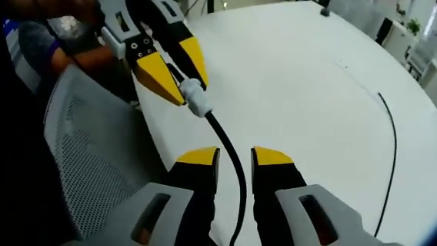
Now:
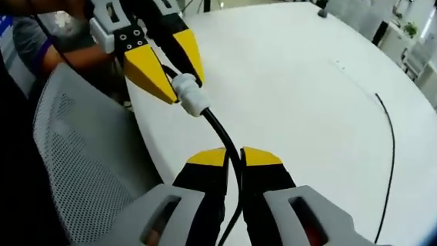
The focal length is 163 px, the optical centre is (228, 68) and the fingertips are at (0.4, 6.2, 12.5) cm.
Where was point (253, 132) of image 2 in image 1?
[258, 130]
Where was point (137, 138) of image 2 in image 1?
[145, 135]
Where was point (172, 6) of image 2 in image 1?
[177, 14]
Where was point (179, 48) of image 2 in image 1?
[185, 55]
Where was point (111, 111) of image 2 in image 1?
[118, 110]
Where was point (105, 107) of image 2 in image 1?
[113, 106]
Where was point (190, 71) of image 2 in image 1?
[195, 76]
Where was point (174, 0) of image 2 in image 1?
[178, 8]
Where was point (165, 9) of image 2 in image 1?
[171, 18]
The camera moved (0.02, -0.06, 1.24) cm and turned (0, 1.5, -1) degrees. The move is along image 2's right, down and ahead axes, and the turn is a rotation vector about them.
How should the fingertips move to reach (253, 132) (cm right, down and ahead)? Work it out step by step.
Same point in image 1: (258, 130)
Lens distortion: small
Corrected for the turn = (258, 130) rotated by (0, -1.5, 1) degrees = (253, 130)
Disparity in y = 130 - 132 = -2 px, too small to triangulate
Estimated depth ≈ 28.5 cm
Right of the camera ≈ 4.6 cm
Down from the camera ≈ 11.9 cm
From the fingertips = (right, down, depth) - fingertips = (4.6, 11.9, 28.5) - (0.4, 6.2, 12.5) = (4.2, 5.7, 16.0) cm
Would closing now pinch that exact spot? no
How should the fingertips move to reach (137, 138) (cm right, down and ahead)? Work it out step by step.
Same point in image 1: (145, 135)
Lens distortion: too large to triangulate
Estimated depth ≈ 26.2 cm
Right of the camera ≈ -18.0 cm
Down from the camera ≈ 13.8 cm
From the fingertips = (right, down, depth) - fingertips = (-18.0, 13.8, 26.2) - (0.4, 6.2, 12.5) = (-18.4, 7.6, 13.7) cm
Would closing now pinch that exact spot? no
